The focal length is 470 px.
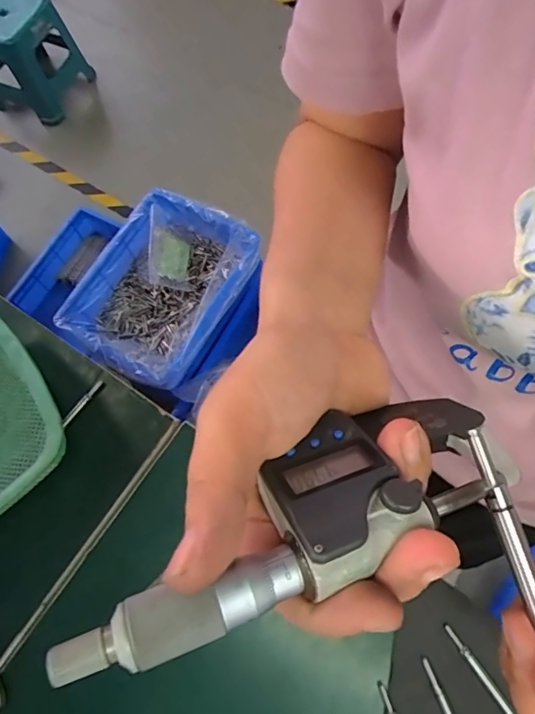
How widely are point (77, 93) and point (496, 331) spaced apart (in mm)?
1653

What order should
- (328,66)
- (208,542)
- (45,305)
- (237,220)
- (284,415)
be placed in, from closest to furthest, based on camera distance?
(208,542) < (284,415) < (328,66) < (237,220) < (45,305)

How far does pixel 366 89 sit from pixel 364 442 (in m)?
0.167

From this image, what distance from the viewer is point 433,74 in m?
0.177

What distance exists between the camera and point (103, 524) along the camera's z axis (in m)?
0.458

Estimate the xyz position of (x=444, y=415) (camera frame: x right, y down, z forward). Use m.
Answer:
(0.071, 0.023, 0.191)

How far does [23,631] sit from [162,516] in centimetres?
15.4

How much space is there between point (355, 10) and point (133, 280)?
0.959 metres

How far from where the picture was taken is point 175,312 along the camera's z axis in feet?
3.505

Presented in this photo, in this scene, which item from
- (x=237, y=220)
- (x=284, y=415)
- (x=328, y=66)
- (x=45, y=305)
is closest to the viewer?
(x=284, y=415)

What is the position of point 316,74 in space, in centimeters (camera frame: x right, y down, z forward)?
(2.3, -13.0, 21.9)

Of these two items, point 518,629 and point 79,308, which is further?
point 79,308

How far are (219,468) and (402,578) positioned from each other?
2.46 inches

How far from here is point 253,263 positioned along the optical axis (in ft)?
3.353

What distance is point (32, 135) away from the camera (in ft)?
4.710

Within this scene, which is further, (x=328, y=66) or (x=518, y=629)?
(x=328, y=66)

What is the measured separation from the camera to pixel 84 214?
4.113 ft

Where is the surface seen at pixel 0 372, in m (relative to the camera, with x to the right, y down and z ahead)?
(-0.281, 0.017, 0.492)

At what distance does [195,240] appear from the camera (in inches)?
43.57

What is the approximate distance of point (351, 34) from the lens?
0.200m

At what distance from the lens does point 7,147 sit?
1316 mm

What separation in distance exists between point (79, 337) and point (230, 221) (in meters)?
0.395
